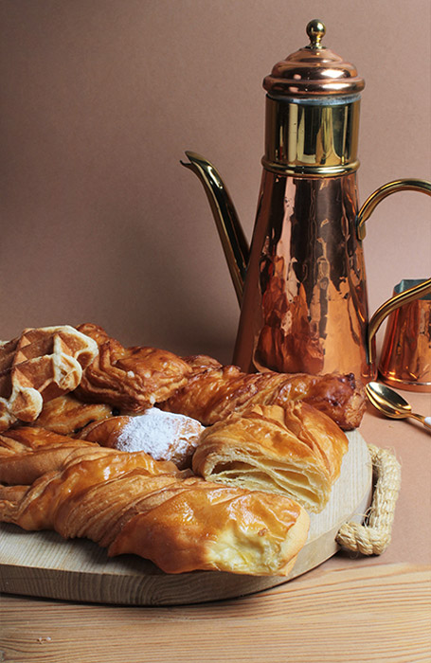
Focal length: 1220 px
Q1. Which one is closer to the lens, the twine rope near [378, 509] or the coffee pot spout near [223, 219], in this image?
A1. The twine rope.

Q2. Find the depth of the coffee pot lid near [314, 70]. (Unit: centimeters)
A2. 94.0 cm.

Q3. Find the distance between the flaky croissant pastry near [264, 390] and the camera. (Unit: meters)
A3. 0.956 m.

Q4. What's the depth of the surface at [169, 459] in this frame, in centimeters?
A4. 89.3 cm.

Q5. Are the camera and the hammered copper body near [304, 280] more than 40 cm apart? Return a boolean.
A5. True

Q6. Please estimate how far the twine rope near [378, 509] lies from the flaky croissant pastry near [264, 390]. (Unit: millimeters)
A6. 132 mm.

